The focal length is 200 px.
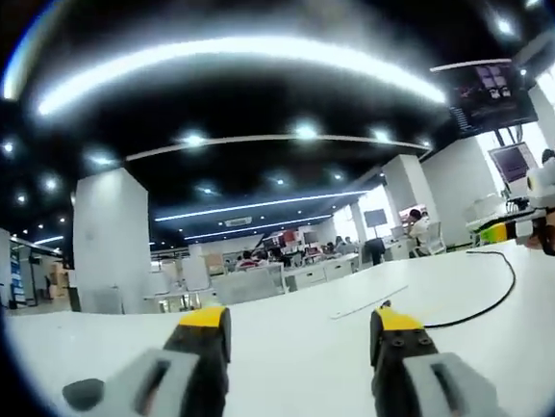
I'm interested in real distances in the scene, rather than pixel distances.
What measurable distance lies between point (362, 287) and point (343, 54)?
2.109 m

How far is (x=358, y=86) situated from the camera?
2.309 metres

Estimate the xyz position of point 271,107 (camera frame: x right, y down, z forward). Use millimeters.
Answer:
(-104, -1429, 2634)

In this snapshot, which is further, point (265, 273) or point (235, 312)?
point (265, 273)

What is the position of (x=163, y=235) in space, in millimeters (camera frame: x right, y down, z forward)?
(-3682, 840, 5792)

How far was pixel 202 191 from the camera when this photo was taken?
14.971 feet

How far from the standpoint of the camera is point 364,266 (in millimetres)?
2540

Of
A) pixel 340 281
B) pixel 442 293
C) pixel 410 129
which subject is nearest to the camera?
pixel 442 293

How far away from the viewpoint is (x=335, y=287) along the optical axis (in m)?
0.912

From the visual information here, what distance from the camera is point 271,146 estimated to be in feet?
11.767

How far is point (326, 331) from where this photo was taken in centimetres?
41.2

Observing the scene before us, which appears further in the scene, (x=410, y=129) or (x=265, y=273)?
(x=410, y=129)

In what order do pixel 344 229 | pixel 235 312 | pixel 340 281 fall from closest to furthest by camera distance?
pixel 235 312 → pixel 340 281 → pixel 344 229

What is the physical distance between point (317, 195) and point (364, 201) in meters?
1.564

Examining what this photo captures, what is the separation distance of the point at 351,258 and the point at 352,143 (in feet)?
7.885

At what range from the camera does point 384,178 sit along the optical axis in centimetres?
543.2

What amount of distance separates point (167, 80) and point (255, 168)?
262.2 centimetres

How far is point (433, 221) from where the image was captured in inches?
140.50

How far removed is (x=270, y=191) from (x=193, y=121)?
306.6 centimetres

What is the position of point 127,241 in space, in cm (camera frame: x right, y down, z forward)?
(-209.2, 43.2, 222.1)

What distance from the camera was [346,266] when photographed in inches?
101.71

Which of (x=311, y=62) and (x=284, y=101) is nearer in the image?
(x=311, y=62)

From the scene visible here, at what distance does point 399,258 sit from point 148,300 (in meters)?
3.994
